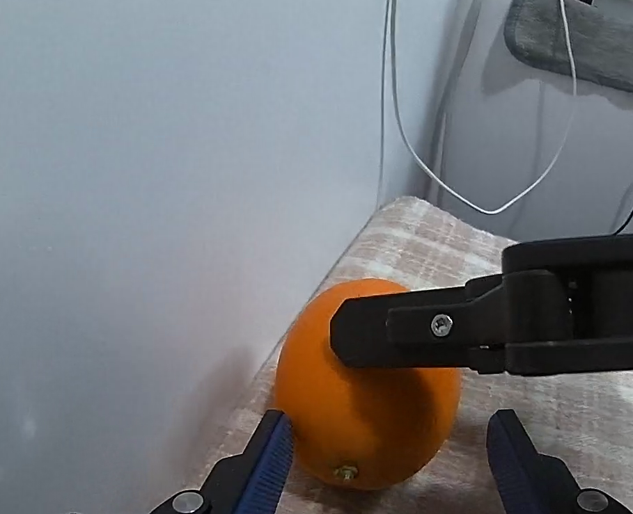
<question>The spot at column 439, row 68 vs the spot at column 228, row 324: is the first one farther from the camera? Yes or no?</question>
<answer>Yes.</answer>
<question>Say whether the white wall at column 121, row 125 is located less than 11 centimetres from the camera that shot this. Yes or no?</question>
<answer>Yes.</answer>
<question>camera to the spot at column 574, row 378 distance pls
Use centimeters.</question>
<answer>~17.8 centimetres.</answer>
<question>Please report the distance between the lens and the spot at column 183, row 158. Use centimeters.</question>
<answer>~10.0 centimetres.</answer>
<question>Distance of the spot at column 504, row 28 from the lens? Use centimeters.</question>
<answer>~33.9 centimetres.</answer>
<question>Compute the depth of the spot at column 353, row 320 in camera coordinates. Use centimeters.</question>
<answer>~11.2 centimetres.</answer>
